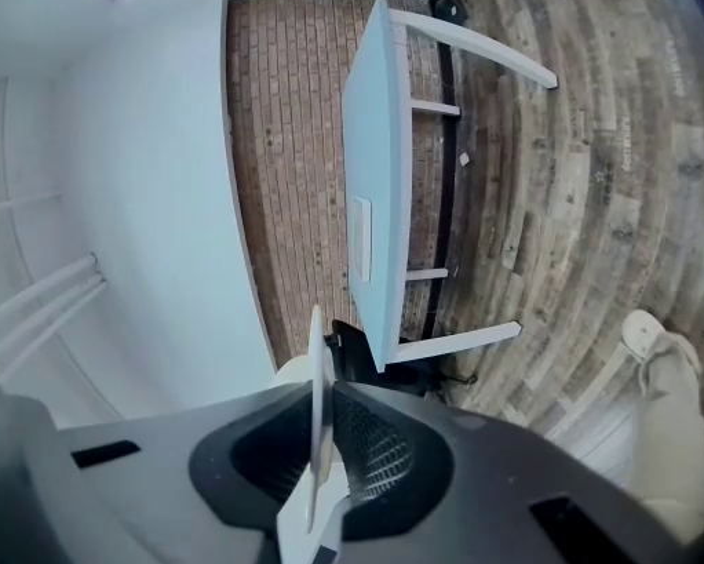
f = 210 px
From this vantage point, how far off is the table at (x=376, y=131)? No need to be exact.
0.6 meters.

